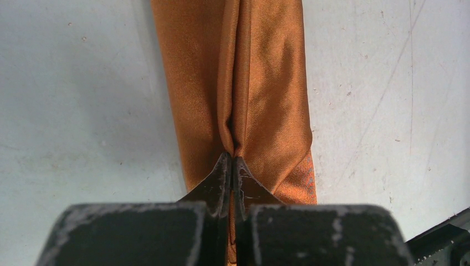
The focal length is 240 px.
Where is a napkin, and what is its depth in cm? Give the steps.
Location: (260, 83)
Endpoints: (171, 106), (307, 96)
Apparent size = √((307 - 171)² + (106 - 96)²) = 136 px
True size ≈ 8.8 cm
Depth = focal length · true size / apparent size = 240 · 8.8 / 136 = 15.5 cm
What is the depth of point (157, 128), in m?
0.140
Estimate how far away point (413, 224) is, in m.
0.248
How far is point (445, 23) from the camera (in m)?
0.219
